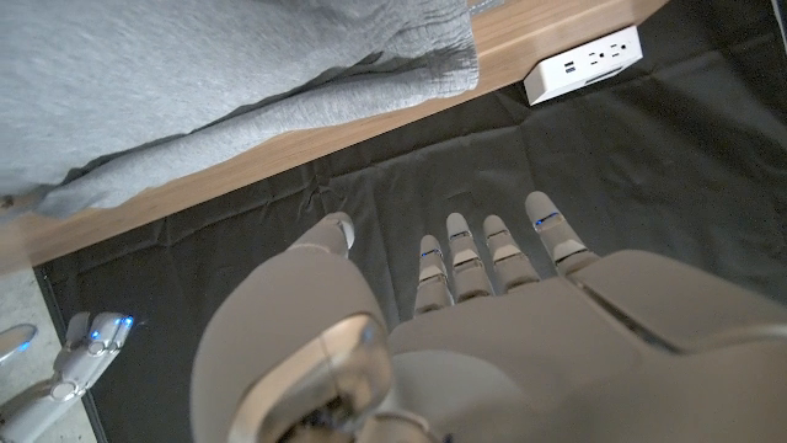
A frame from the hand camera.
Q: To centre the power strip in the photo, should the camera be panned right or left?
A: right
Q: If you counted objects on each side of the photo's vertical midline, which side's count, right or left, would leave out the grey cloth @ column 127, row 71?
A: right
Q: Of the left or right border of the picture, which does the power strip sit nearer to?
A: right
